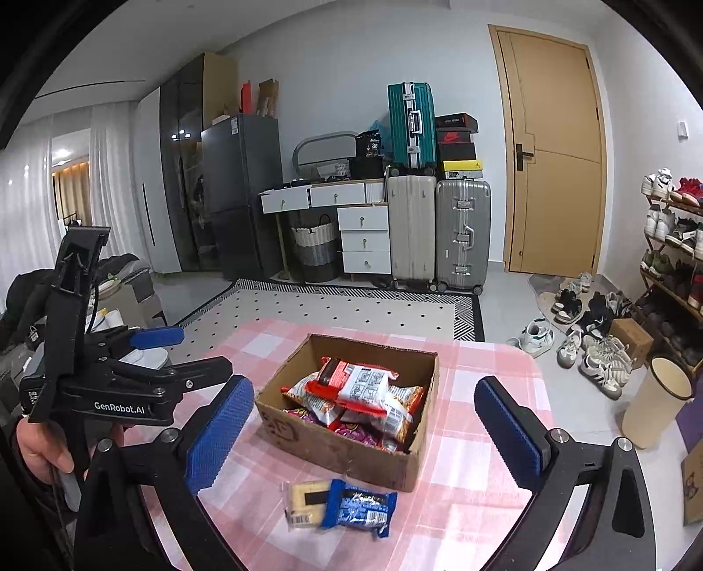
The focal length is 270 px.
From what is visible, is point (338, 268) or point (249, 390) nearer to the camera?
point (249, 390)

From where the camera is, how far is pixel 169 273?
2.572 metres

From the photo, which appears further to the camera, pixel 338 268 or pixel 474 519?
pixel 338 268

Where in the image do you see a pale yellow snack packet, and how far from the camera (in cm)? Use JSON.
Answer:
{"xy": [306, 504], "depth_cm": 24.2}

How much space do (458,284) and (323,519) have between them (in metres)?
1.659

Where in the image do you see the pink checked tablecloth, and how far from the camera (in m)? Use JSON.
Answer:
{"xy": [479, 496], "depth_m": 0.245}

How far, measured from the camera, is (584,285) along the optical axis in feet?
5.211

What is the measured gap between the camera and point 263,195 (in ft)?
5.839

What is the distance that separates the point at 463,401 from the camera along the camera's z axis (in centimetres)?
38.5

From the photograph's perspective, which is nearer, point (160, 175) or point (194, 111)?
point (194, 111)

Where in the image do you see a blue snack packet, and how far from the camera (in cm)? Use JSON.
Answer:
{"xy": [359, 508], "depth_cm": 22.1}

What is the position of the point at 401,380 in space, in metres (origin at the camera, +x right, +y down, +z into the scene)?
(0.053, 0.112, 0.379)

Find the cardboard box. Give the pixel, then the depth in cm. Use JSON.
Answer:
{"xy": [352, 452], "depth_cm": 24.9}

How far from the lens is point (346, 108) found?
1749 mm

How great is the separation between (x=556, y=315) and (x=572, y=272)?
974 millimetres

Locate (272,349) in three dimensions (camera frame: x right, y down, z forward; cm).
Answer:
(-20.1, 10.2, 56.1)

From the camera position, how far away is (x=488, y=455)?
0.967 feet

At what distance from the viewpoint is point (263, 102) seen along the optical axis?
176.0 cm

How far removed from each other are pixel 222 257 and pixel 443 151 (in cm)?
195.9

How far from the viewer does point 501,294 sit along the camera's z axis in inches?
65.92

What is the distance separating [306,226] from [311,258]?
27.5 cm
